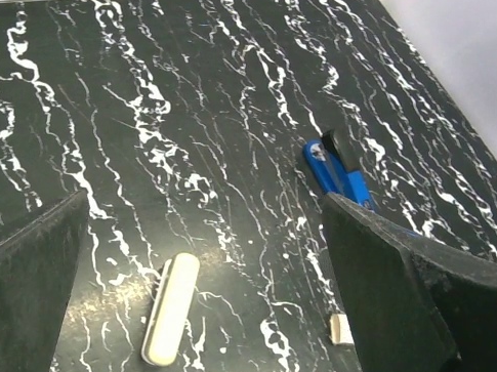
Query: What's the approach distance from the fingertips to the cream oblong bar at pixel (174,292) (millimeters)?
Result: About 63 millimeters.
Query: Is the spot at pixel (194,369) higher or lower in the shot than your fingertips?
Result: Lower.
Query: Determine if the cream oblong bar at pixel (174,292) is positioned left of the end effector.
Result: Yes.
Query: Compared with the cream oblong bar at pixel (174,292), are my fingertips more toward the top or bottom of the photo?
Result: Top.
